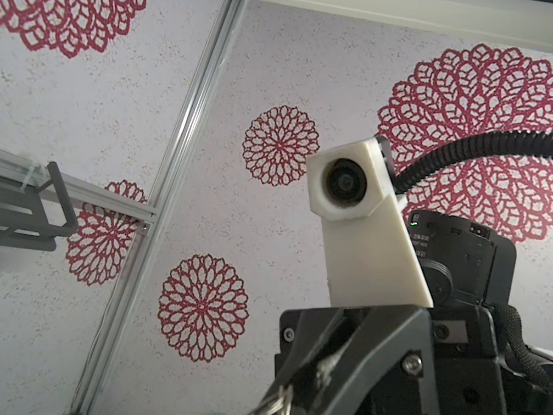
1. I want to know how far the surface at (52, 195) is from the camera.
21.5 in
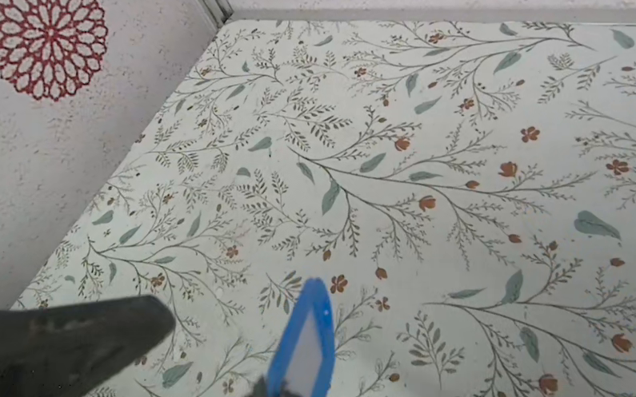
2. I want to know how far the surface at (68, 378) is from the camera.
6.0 in
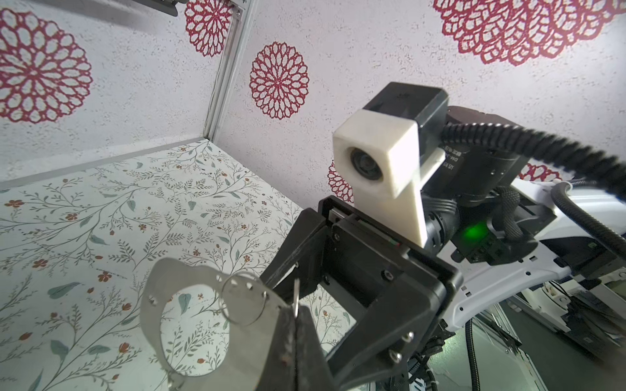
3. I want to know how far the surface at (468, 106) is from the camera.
21.6 in
